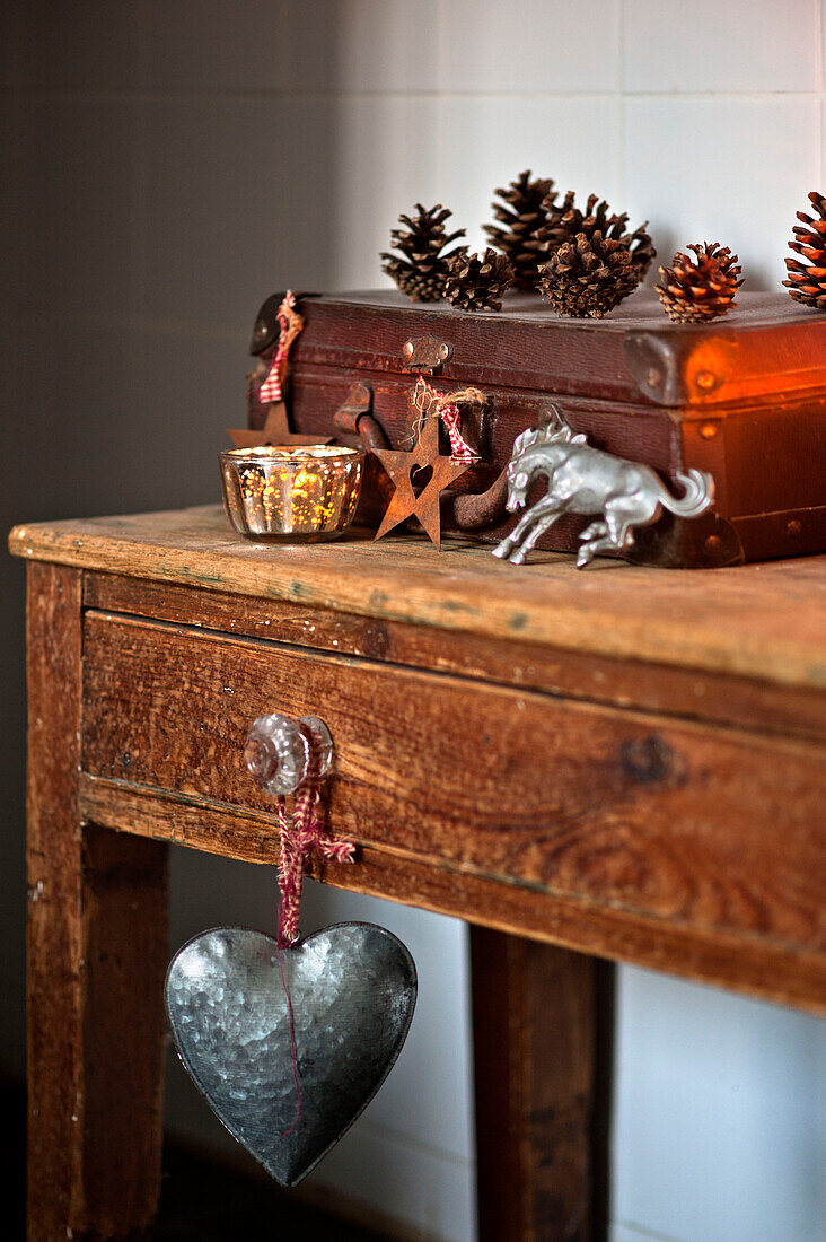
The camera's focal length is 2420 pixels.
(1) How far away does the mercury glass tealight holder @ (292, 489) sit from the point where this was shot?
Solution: approx. 1.4m
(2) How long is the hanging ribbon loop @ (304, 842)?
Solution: approx. 0.1m
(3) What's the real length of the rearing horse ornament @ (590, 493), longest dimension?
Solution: approx. 0.1m
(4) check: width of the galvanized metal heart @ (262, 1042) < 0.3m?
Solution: yes
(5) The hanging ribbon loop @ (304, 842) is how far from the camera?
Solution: approx. 1.3m
